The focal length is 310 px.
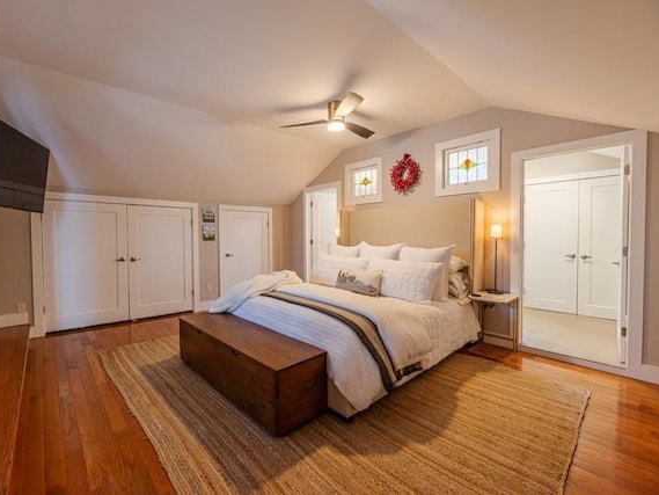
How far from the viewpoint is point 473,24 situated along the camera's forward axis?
192cm

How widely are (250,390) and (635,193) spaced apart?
3545 mm

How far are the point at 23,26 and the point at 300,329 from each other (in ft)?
9.65

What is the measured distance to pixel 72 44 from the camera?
2.36 metres

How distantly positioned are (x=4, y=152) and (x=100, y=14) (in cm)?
141

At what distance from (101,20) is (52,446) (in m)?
2.76

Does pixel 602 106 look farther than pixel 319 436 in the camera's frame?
Yes

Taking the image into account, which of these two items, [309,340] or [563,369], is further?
[563,369]

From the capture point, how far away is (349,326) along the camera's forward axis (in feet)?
7.42

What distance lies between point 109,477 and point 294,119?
3678mm

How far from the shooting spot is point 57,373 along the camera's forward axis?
2744mm

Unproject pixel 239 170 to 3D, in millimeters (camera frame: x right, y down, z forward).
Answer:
(-1427, -1198, 4869)

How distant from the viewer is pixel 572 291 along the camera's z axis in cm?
505

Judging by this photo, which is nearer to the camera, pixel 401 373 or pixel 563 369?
pixel 401 373

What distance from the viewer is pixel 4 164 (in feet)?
8.10

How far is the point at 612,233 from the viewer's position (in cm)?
469

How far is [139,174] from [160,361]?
2586mm

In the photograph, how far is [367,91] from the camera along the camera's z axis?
3.17 meters

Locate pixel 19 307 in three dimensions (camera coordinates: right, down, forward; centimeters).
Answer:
(-371, 72, 360)

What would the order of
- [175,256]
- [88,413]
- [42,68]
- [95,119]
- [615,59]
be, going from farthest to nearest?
[175,256], [95,119], [42,68], [88,413], [615,59]

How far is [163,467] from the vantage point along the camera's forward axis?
5.48 feet

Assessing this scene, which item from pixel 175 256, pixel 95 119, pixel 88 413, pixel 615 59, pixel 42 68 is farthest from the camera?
pixel 175 256

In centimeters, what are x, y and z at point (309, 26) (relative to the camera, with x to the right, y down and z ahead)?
(-15, -159, 225)
